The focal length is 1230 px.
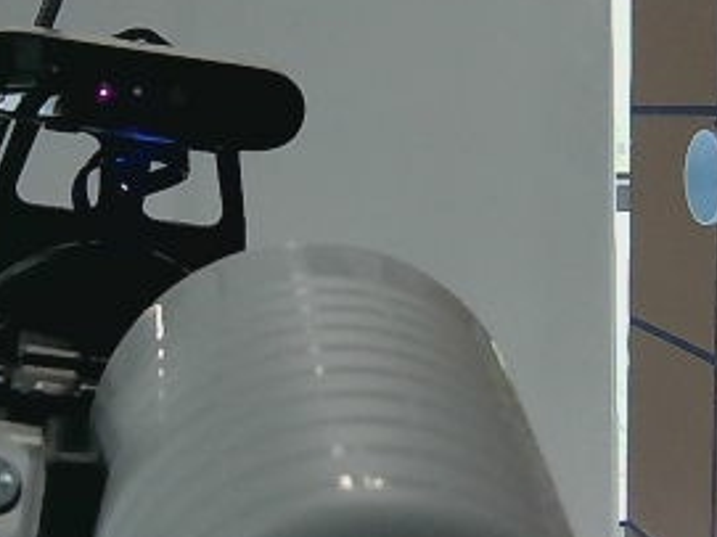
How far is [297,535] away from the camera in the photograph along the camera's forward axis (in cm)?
14.0

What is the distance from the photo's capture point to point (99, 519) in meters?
0.184

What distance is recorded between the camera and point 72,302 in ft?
1.038

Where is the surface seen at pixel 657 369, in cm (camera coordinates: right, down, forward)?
(31.9, 10.7, 135.4)

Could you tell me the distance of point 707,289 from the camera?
122.3cm

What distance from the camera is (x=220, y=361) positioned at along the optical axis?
0.605 feet

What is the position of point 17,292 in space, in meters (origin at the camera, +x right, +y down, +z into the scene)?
(-0.088, 0.006, 0.313)

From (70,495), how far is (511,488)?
74mm

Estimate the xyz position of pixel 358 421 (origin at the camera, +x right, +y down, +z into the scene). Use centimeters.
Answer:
(0.0, 2.0, 15.9)

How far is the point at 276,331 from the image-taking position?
0.609ft

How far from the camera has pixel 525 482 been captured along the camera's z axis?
16.2cm

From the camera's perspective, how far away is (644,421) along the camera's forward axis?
55.02 inches

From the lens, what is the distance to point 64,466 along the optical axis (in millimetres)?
192
